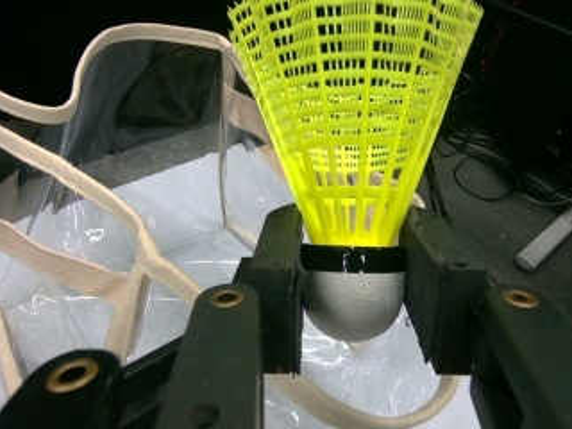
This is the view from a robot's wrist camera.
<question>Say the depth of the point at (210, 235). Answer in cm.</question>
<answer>About 42.4 centimetres</answer>
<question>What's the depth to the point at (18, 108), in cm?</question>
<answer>About 22.6 centimetres</answer>
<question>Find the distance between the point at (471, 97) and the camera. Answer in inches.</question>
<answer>About 66.4 inches</answer>
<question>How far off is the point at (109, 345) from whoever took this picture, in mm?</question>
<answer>About 171 millimetres</answer>
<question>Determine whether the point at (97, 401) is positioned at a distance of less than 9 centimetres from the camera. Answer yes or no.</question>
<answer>Yes</answer>
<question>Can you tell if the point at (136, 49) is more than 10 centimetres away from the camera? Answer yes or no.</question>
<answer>Yes</answer>
